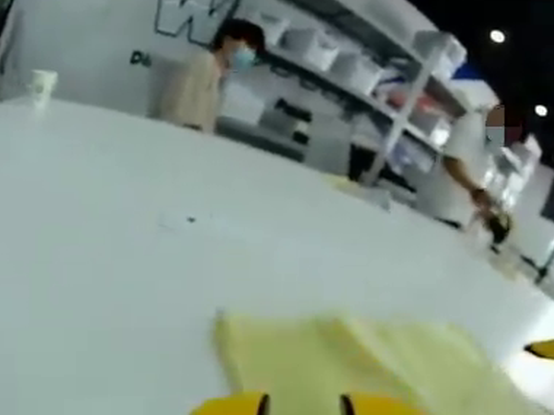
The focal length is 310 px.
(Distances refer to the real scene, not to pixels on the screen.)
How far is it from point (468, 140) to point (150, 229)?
5.343 feet

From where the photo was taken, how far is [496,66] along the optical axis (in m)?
3.050

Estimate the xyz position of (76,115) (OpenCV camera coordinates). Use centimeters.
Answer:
(-46.8, -23.3, 59.5)

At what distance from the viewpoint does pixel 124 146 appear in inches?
20.10

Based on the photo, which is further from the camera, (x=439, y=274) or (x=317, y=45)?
(x=317, y=45)

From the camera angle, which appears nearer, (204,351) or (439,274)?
(204,351)

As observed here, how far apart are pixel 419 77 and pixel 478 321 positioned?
2.383 meters

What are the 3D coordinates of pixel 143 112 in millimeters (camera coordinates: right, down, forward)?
(-1089, -803, 2302)

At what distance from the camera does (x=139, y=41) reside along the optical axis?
200.7 centimetres

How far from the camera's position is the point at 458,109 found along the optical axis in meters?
2.748

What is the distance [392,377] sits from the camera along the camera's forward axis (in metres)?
0.216

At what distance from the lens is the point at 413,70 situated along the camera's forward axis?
251.4cm

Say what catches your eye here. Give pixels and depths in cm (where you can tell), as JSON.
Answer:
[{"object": "yellow garment", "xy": [414, 376], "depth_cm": 22.5}, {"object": "white table", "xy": [6, 273]}]

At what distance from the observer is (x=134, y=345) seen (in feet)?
0.531

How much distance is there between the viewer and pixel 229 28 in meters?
1.342

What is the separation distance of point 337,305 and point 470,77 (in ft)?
13.741

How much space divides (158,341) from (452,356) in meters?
0.302
